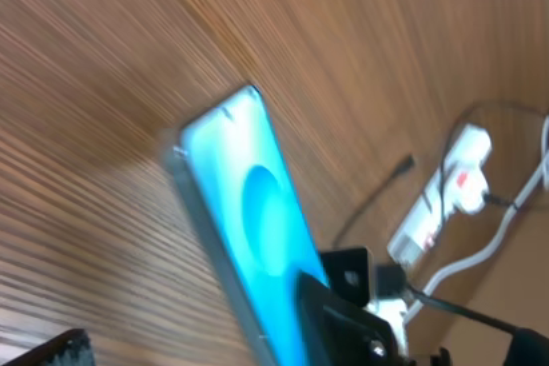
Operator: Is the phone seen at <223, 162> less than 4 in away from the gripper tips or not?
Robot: Yes
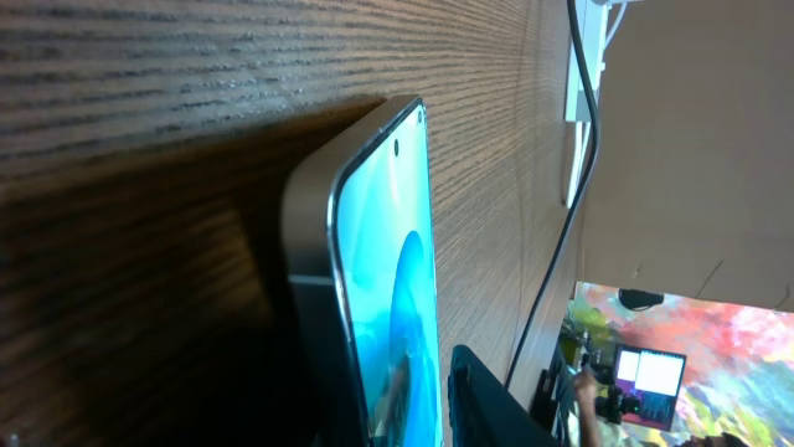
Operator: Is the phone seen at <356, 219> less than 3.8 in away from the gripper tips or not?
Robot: Yes
